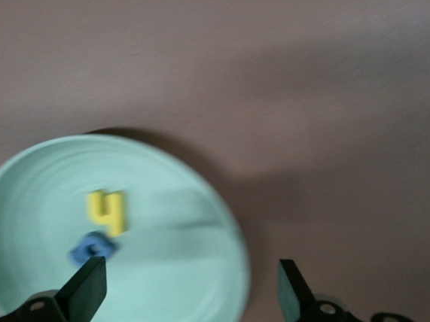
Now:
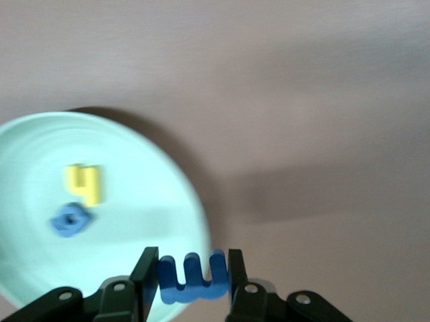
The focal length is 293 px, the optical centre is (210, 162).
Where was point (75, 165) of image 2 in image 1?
[98, 192]
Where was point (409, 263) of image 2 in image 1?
out of view
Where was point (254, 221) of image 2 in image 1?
[295, 235]
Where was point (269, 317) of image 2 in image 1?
on the gripper
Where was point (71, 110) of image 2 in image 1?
[89, 130]
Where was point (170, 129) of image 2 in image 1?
[199, 144]
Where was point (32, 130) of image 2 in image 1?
[49, 156]
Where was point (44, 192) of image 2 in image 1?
[63, 221]
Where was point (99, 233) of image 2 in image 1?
[126, 262]
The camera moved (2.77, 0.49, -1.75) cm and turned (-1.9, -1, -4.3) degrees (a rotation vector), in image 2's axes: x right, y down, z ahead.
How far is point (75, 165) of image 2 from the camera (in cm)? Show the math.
Same point in image 1: (98, 192)
Lens distortion: small
Without the rotation = (98, 192) rotated by (1.9, 1, 4.3) degrees = (103, 174)
Shift in x = 103 − 75 = 28 px
Pixels from centre = 103 − 210 = -107 px
Depth = (focal length × move right − pixels from centre × move ahead) / shift = (293 × 2.77 − (-107) × (-1.75)) / 28 = (811.61 − 187.25) / 28 = 624.36 / 28 = 22.3 cm
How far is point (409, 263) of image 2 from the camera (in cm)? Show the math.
Same point in image 1: out of view, so can't triangulate
Depth ≈ 23.7 cm
